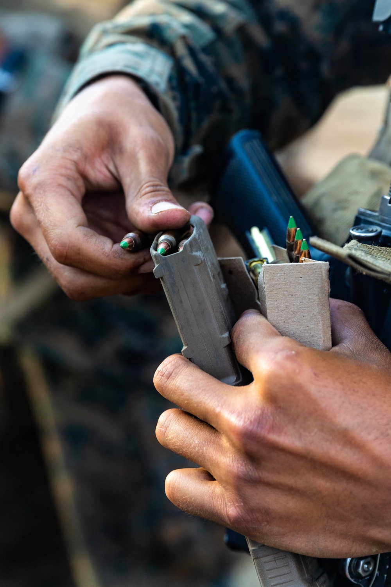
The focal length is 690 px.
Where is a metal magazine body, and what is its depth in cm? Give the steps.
Position in the image: (200, 304)
Endpoints: (191, 218), (223, 381)
Span in pixels = √((223 − 191)² + (381 − 218)²) = 166 px
Real span ≈ 8.6 cm
Distance from the camera = focal length × real span ÷ span in pixels = 690 × 8.6 ÷ 166 = 35.7 cm
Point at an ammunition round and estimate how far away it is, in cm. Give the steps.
Position in the image: (290, 237)
Endpoints: (290, 261), (291, 216)
Span in pixels = √((291 − 290)² + (261 − 216)²) = 45 px
Real span ≈ 2.5 cm
Distance from the camera = focal length × real span ÷ span in pixels = 690 × 2.5 ÷ 45 = 38.3 cm
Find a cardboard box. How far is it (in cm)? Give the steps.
Position in the image: (298, 302)
Endpoints: (278, 264), (322, 350)
Span in pixels = √((322 − 278)² + (350 − 264)²) = 97 px
Real span ≈ 4.8 cm
Distance from the camera = focal length × real span ÷ span in pixels = 690 × 4.8 ÷ 97 = 34.1 cm
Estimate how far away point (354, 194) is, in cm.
46.0
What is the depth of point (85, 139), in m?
0.454
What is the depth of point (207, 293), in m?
0.355
